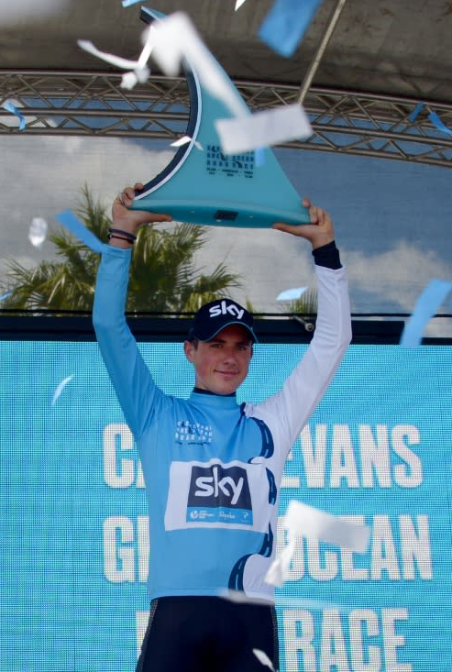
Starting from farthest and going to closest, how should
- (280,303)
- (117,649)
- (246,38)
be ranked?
(280,303) > (246,38) > (117,649)

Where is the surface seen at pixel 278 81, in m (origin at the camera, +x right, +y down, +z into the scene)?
(0.30, -1.48, 6.18)

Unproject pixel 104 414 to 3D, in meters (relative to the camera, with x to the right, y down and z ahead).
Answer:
(-0.36, 0.23, 3.15)

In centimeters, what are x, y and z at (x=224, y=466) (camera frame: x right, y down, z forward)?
(0, 24, 199)

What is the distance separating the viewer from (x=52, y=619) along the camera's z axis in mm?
2970

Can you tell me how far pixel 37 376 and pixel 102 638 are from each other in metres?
0.78

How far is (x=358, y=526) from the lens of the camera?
10.1ft

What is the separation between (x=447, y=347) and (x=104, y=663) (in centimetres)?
142

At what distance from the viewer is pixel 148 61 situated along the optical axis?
6153 millimetres

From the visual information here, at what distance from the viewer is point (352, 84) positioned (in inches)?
247

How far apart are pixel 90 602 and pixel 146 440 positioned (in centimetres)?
114

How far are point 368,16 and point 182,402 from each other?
3.95 m

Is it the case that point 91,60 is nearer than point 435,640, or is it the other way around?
point 435,640

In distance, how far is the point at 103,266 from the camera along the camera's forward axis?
78.5 inches

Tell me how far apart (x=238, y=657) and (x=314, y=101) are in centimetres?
521

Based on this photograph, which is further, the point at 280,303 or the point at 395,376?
the point at 280,303

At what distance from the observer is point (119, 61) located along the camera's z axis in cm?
585

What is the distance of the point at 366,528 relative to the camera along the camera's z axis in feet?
10.1

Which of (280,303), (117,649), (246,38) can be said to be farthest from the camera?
(280,303)

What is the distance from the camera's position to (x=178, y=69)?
6.27 m

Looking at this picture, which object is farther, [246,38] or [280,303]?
[280,303]

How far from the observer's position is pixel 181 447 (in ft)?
6.55

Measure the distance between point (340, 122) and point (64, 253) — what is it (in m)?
2.39
